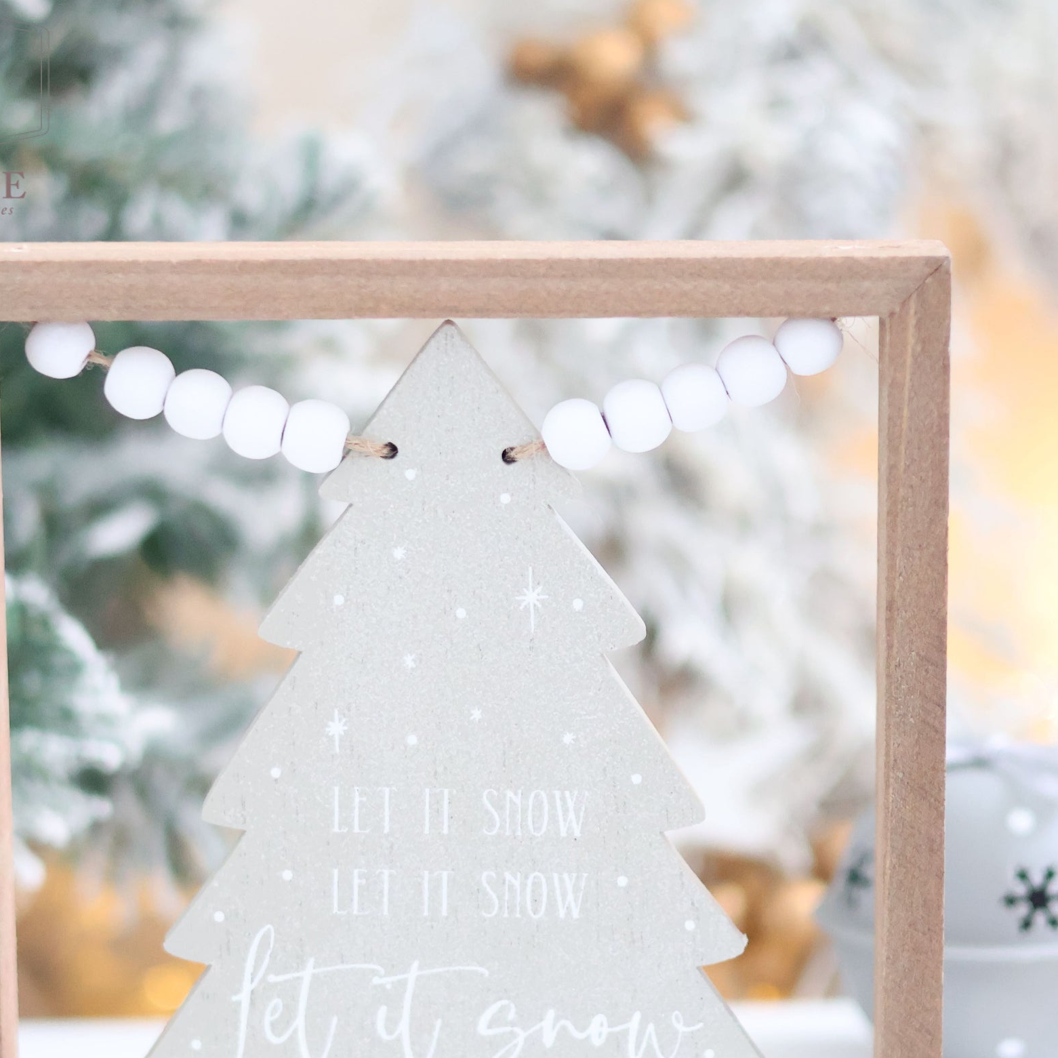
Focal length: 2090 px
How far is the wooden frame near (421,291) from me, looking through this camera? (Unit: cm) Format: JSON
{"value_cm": 40.6}

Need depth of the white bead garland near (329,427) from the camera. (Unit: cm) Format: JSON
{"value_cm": 41.6}

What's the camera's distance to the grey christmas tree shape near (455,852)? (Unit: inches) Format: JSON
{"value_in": 16.6}

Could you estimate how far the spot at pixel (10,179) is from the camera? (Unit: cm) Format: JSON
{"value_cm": 55.4}

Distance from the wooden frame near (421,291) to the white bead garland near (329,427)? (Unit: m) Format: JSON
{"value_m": 0.033}

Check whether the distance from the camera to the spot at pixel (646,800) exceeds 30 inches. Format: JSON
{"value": false}

